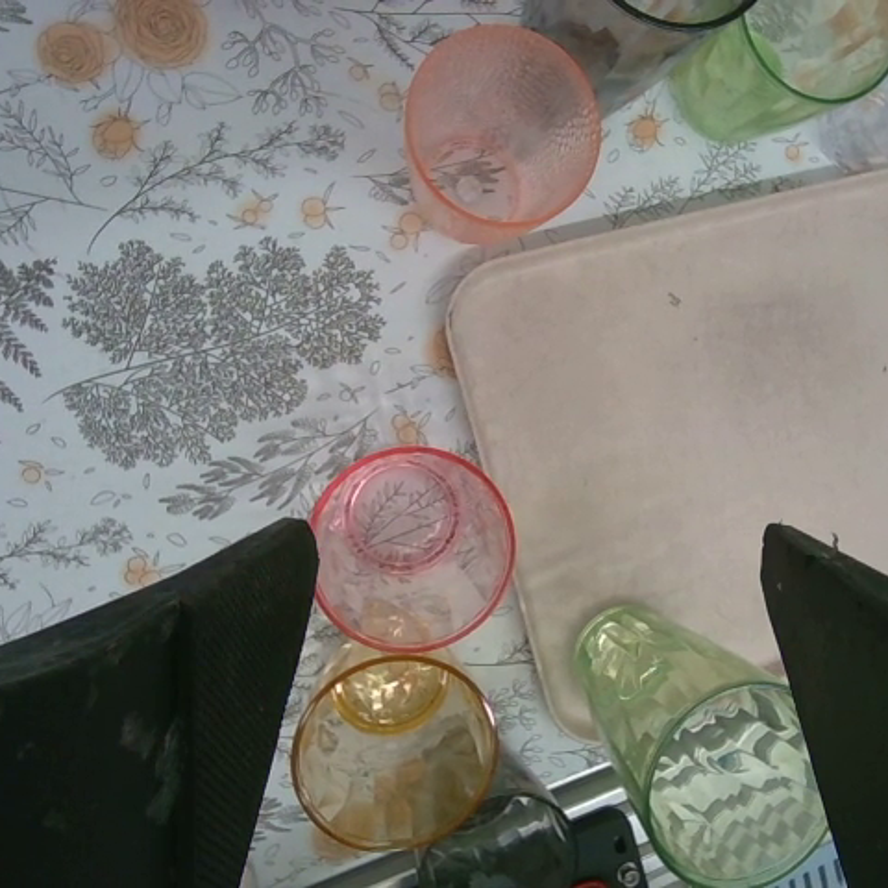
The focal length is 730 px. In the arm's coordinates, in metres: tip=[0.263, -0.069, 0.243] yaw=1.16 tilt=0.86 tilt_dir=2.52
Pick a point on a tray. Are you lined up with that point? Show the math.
Tray: at (838, 359)
Going straight down, the gripper lands at: (453, 476)
Offset right in the image: about 0.235 m
Offset up in the image: about 0.057 m
Image right, in the arm's axes = (cos(yaw), sin(yaw)) = (cos(1.16), sin(1.16)) = (0.399, 0.917)
Image up, in the arm's axes = (-sin(yaw), cos(yaw)) = (-0.917, 0.399)
Move = offset right * image right + offset up * image up = 0.235 * (0.399, 0.917) + 0.057 * (-0.917, 0.399) = (0.041, 0.238) m
Goal = tip + move = (0.263, -0.069) + (0.041, 0.238) = (0.304, 0.169) m
Length of the move = sqrt(0.041^2 + 0.238^2) = 0.242 m
Lined up (within 0.02 m)? 0.242 >= 0.02, so no
